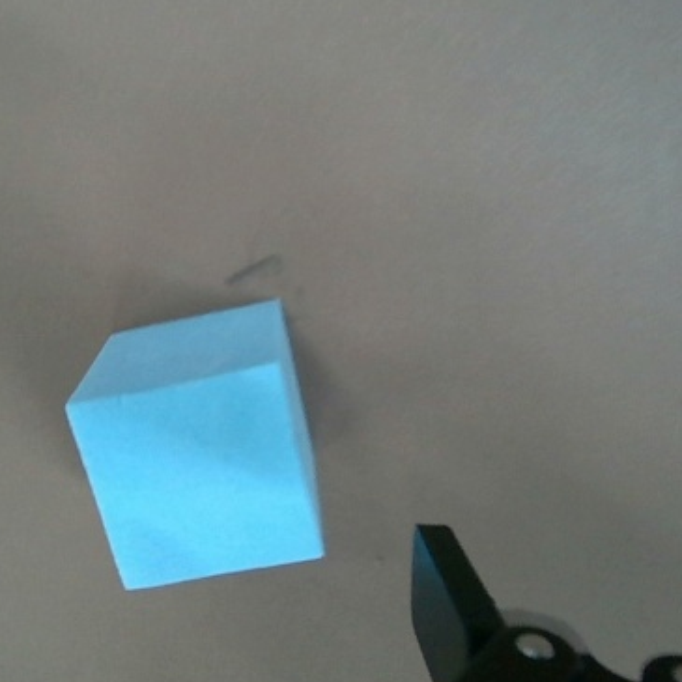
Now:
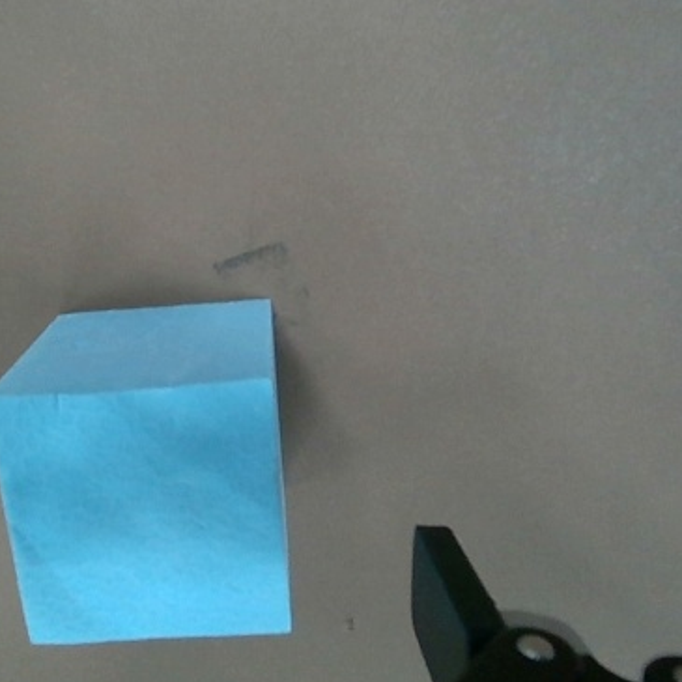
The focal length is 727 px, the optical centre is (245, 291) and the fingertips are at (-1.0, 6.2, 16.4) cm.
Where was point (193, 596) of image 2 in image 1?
[244, 538]
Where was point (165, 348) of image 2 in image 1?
[197, 350]
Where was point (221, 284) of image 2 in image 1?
[234, 293]
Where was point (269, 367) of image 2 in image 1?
[281, 354]
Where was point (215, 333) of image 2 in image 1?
[235, 333]
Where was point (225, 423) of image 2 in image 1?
[248, 403]
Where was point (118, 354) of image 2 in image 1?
[162, 360]
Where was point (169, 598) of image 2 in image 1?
[226, 541]
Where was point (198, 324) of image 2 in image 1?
[221, 327]
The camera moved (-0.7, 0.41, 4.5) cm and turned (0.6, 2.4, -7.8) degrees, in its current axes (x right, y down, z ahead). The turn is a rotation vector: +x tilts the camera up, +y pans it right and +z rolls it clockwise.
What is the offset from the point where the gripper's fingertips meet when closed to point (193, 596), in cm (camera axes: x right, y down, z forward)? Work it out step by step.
Match in image 1: (244, 538)
Lens distortion: small
Without the rotation = (244, 538) rotated by (-0.6, -2.4, 7.8) degrees = (179, 542)
Disparity in y = 542 − 596 = -54 px
Pixels from centre = 542 − 291 = 251 px
Depth = (focal length × move down − pixels from centre × move ahead) ÷ disparity = (727 × 0.41 − 251 × 4.5) ÷ (-54) = (298.07 − 1129.5) ÷ (-54) = -831.43 ÷ (-54) = 15.4 cm
Right of the camera = (x − centre x) × depth ÷ focal length = (193 − 245) × 15.4 ÷ 727 = -1.1 cm
Down from the camera = (y − centre y) × depth ÷ focal length = (596 − 291) × 15.4 ÷ 727 = 6.5 cm
From the fingertips = (right, down, depth) − fingertips = (-1.1, 6.5, 15.4) − (-1.0, 6.2, 16.4) = (-0.1, 0.3, -1.0) cm
If I closed now, would that point be between the fingertips? yes
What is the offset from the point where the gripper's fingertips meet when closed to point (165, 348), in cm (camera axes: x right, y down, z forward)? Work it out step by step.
Match in image 1: (197, 350)
Lens distortion: small
Without the rotation = (197, 350) rotated by (-0.6, -2.4, 7.8) degrees = (158, 349)
Disparity in x = 158 − 165 = -7 px, too small to triangulate
Depth by eye ≈ 16.5 cm
Right of the camera = (x − centre x) × depth ÷ focal length = (165 − 245) × 16.5 ÷ 727 = -1.8 cm
Down from the camera = (y − centre y) × depth ÷ focal length = (348 − 291) × 16.5 ÷ 727 = 1.3 cm
From the fingertips = (right, down, depth) − fingertips = (-1.8, 1.3, 16.5) − (-1.0, 6.2, 16.4) = (-0.8, -4.9, 0.1) cm
If I closed now, would that point be between the fingertips? no
